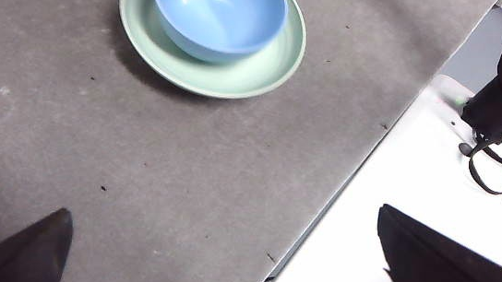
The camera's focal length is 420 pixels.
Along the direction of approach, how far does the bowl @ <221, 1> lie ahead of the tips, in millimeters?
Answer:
About 421 millimeters, forward only.
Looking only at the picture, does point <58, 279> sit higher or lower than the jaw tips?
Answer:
In the picture, point <58, 279> appears lower than the jaw tips.
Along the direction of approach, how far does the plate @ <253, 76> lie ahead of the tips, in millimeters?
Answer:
About 354 millimeters, forward only.
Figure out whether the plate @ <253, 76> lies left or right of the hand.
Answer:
Right for the plate @ <253, 76>.
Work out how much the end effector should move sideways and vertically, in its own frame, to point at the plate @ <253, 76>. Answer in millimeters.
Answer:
It's 29 millimeters to the right and 50 millimeters down in the gripper's frame.
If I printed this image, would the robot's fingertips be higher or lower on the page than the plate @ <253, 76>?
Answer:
In the image, the robot's fingertips appear lower than the plate @ <253, 76>.
